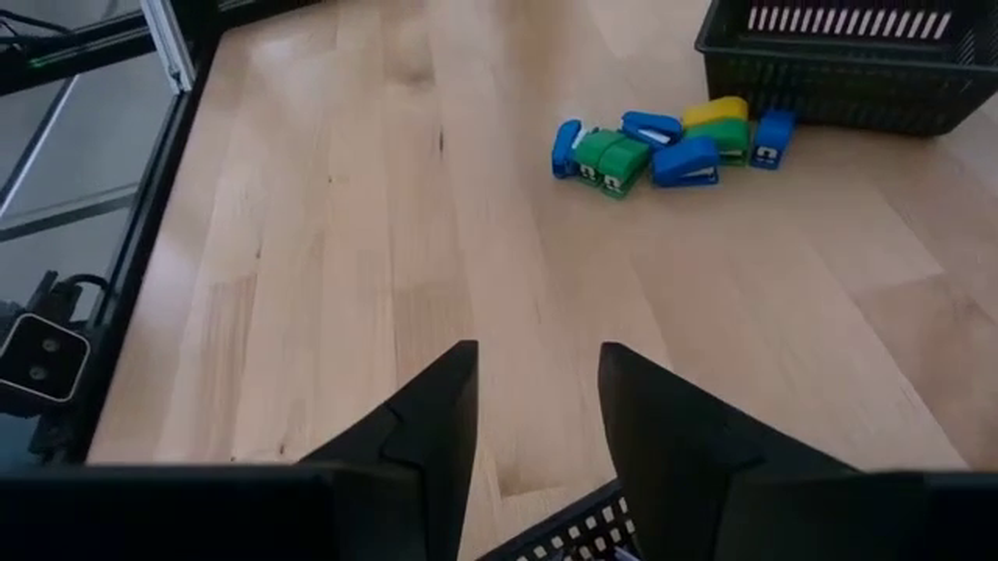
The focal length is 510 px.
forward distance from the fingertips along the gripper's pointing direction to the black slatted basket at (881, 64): 19.2cm
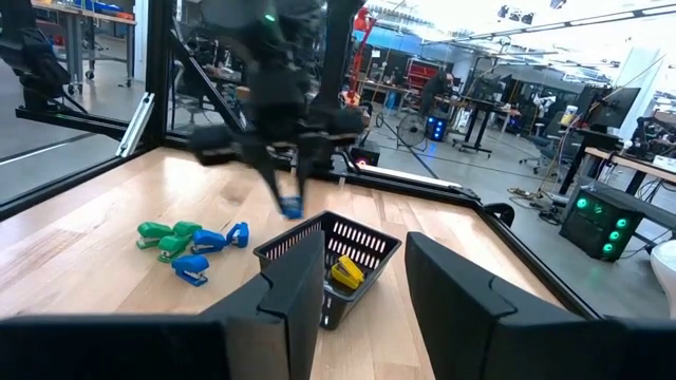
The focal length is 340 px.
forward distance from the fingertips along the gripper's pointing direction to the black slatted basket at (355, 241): 30.5cm
